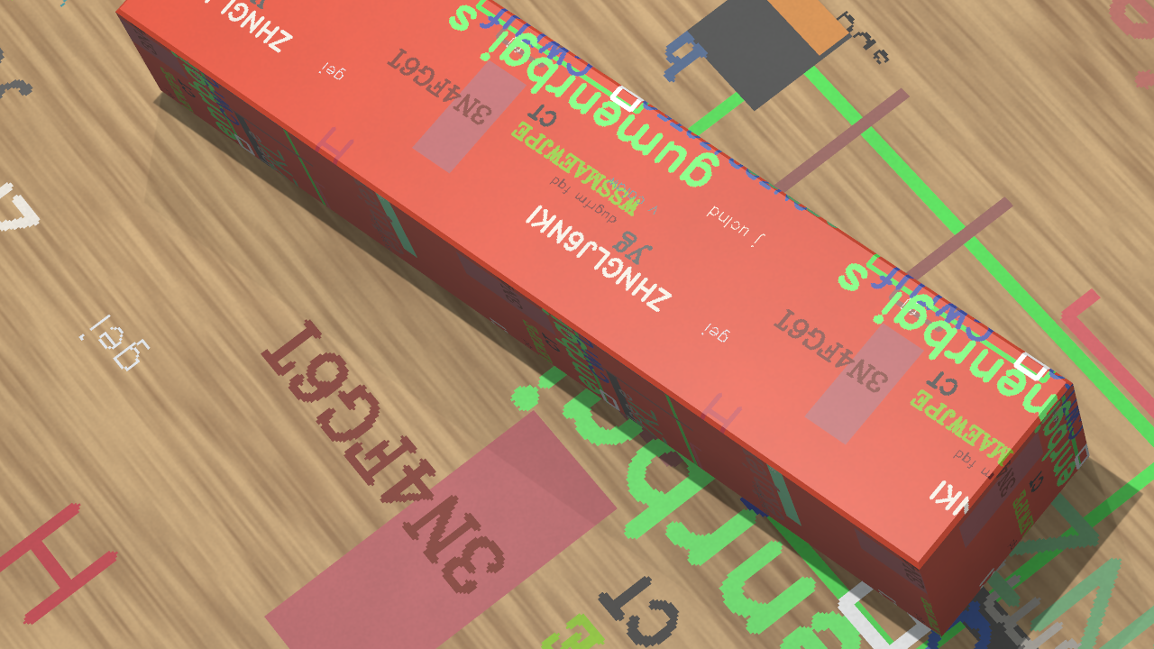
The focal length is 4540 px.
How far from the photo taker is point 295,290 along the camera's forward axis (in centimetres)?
89.7

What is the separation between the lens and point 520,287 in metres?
0.85

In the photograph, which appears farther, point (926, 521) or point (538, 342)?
point (538, 342)

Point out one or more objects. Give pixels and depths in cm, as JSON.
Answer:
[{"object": "box", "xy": [646, 273], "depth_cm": 84.5}]

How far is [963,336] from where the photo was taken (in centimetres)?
82.7

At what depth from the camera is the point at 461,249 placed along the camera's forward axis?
855 millimetres

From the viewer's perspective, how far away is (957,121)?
88.5cm

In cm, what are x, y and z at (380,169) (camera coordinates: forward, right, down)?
(86.6, -3.7, -3.0)

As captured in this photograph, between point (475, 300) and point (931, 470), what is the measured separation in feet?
0.36

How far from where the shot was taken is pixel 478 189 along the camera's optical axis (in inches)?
33.85

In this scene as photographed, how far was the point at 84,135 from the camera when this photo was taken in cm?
92.2

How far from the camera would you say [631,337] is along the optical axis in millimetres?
840

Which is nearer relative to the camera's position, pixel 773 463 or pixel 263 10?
pixel 773 463

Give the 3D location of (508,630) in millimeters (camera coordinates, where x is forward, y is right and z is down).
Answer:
(857, -13, 58)

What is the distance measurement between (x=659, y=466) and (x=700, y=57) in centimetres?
8.9

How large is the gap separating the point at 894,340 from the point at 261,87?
13.8 centimetres

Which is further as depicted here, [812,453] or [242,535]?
[242,535]

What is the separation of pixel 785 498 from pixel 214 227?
0.14 meters
